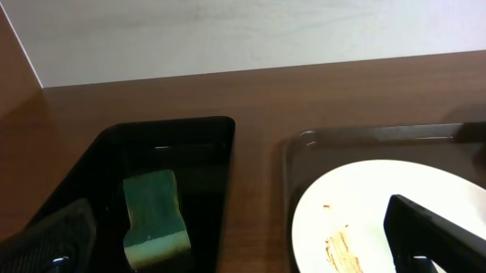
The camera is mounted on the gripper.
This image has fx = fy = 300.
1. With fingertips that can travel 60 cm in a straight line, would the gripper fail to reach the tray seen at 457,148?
Nope.
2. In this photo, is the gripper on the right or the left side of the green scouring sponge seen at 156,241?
right
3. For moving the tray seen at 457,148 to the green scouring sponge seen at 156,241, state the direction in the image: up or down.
down
